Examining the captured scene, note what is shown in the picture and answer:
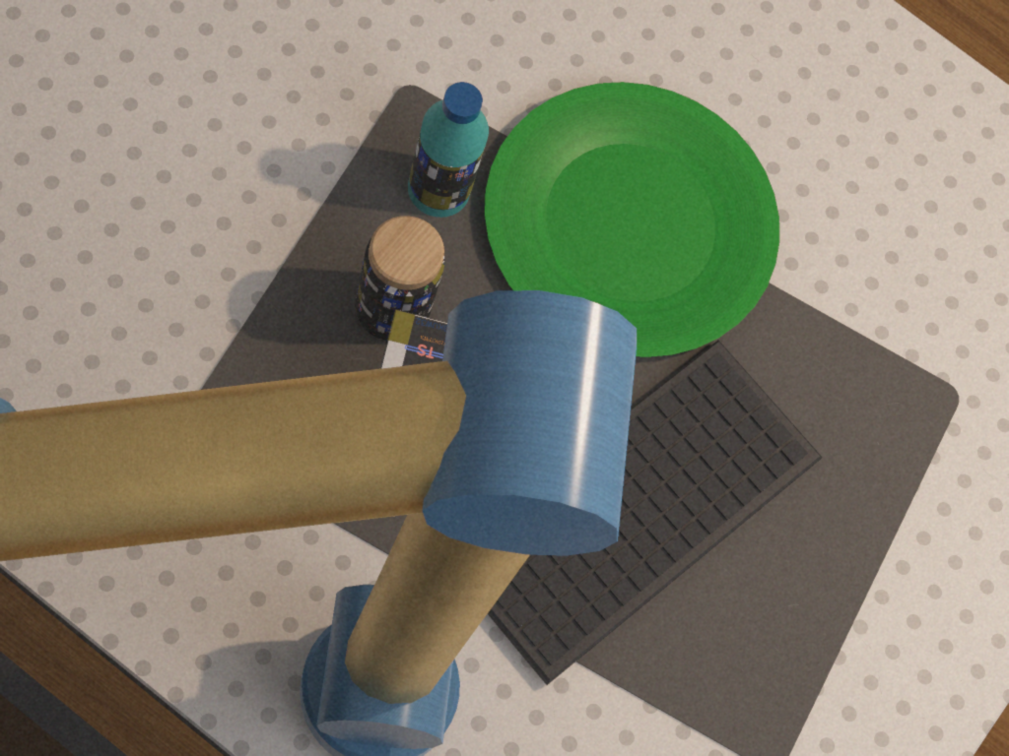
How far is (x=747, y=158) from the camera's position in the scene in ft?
5.70

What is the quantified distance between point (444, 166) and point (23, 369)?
371 mm

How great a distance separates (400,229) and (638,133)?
0.954 ft

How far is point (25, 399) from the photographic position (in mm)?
1588

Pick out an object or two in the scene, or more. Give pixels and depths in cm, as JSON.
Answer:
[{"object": "bottle", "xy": [448, 152], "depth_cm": 158.3}, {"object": "keyboard", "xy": [670, 509], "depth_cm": 161.8}]

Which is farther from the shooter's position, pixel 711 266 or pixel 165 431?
pixel 711 266

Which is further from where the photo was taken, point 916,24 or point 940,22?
point 940,22

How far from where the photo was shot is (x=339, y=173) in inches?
66.73

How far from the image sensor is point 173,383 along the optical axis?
161.0 cm

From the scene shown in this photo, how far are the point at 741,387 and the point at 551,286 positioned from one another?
0.584 feet

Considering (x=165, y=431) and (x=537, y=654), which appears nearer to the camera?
(x=165, y=431)

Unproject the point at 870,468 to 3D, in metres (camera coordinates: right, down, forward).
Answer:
(0.304, 0.075, 1.672)

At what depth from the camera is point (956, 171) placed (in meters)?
1.78

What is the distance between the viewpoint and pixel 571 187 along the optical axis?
171.5cm

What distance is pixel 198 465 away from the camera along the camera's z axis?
915 mm

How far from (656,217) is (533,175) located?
111mm

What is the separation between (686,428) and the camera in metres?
1.64

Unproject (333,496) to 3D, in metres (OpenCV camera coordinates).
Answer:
(-0.078, 0.054, 0.920)
